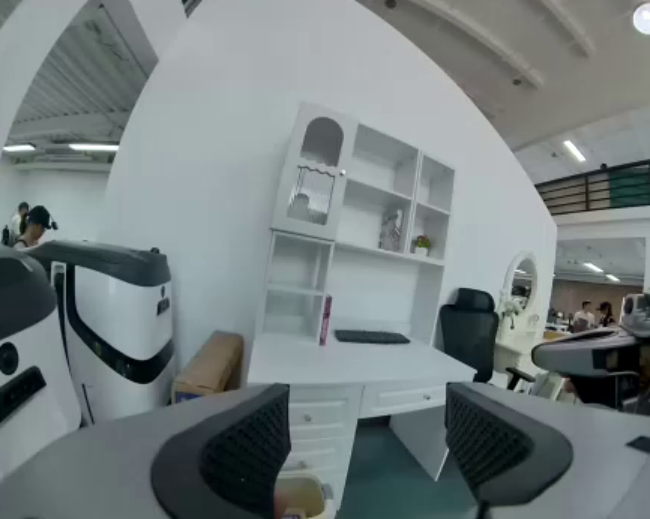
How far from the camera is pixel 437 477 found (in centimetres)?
88.0

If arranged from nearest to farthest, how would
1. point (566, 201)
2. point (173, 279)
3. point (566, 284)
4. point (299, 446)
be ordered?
point (299, 446) < point (173, 279) < point (566, 201) < point (566, 284)

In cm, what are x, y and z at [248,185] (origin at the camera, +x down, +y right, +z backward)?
(-44.4, -46.6, -134.0)

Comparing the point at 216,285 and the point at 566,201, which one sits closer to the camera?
the point at 216,285

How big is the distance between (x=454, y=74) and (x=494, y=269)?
191.28 inches

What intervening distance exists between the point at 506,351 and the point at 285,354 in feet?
5.301

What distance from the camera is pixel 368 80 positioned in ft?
4.803

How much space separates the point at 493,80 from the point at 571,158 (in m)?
2.701

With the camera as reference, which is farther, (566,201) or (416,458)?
(566,201)

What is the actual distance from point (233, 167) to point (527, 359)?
2.453 metres

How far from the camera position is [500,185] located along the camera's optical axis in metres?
1.707

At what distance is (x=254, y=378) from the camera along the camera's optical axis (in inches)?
27.04

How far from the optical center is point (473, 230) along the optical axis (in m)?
1.613

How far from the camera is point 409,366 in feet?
3.005

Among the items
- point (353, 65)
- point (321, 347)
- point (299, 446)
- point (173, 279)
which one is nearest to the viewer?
point (299, 446)

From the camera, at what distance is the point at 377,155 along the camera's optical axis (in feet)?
4.614

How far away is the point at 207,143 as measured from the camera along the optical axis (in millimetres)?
1305

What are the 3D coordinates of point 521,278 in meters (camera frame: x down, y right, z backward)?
(0.180, 2.034, -1.804)

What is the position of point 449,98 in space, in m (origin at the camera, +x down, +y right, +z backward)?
(-1.510, 1.062, -1.619)

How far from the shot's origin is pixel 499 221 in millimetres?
1685

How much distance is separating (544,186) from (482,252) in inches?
201.55

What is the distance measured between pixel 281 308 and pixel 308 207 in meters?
0.626

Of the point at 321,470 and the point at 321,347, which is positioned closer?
the point at 321,470
